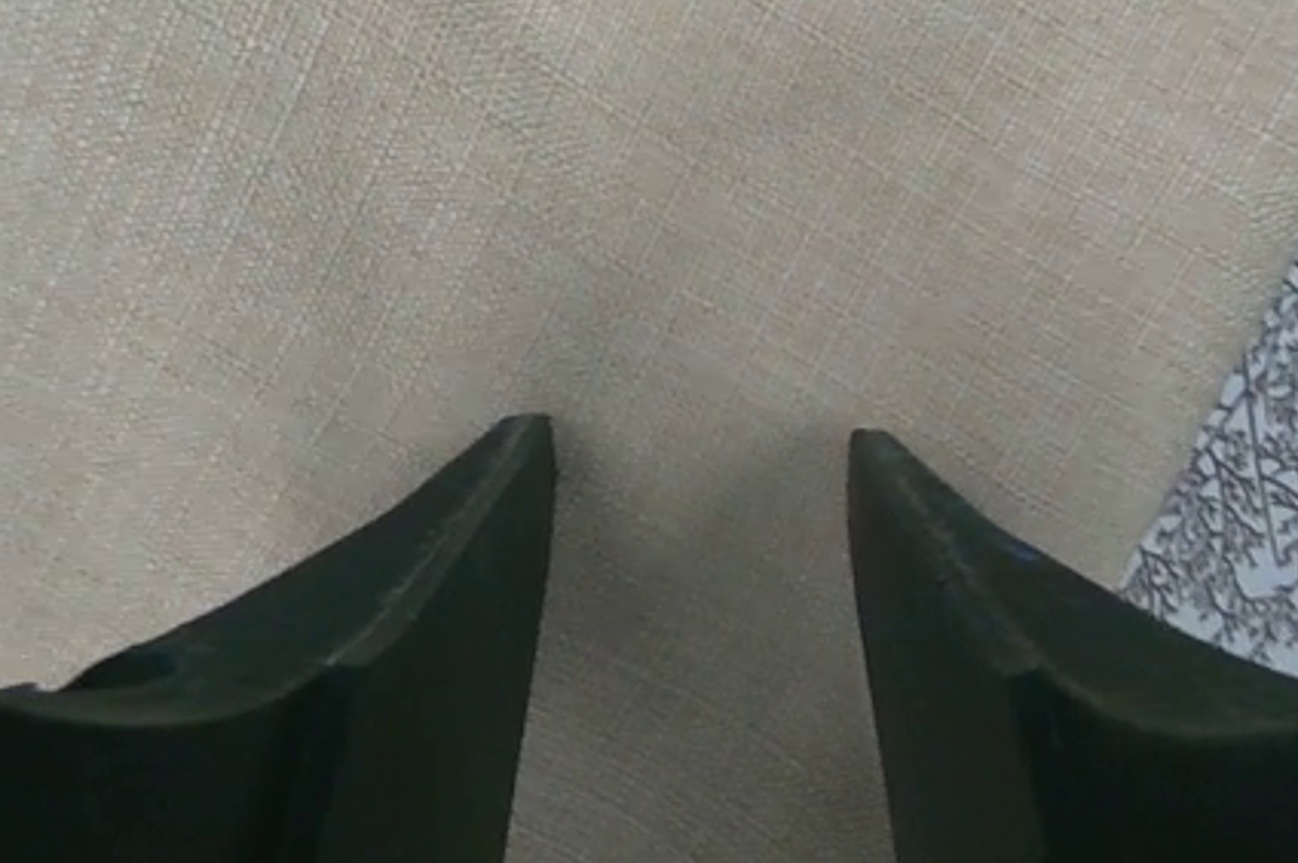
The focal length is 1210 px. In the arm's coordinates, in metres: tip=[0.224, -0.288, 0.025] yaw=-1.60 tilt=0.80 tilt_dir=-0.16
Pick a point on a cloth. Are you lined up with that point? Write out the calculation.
Cloth: at (720, 13)
Going straight down, the gripper lands at: (691, 445)
Offset right in the picture ~ 0.003 m
Offset up in the picture ~ 0.054 m
Picture right, in the arm's axes = (cos(yaw), sin(yaw)) = (cos(-1.60), sin(-1.60)) = (-0.029, -1.000)
Picture up, in the arm's axes = (-sin(yaw), cos(yaw)) = (1.000, -0.029)
Move = offset right * picture right + offset up * picture up = 0.003 * (-0.029, -1.000) + 0.054 * (1.000, -0.029) = (0.054, -0.005) m
New position = tip + move = (0.224, -0.288) + (0.054, -0.005) = (0.278, -0.293) m
Length of the move = sqrt(0.054**2 + (-0.005)**2) = 0.054 m
Lined up (within 0.02 m)? 0.054 >= 0.02, so no
